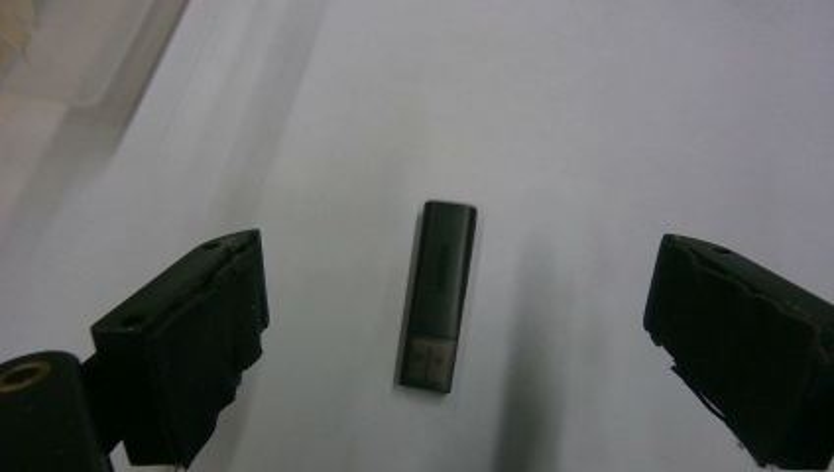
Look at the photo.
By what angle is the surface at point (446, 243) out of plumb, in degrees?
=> 89°
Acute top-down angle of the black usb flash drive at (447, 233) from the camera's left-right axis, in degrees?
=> 82°
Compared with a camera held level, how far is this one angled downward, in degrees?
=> 70°
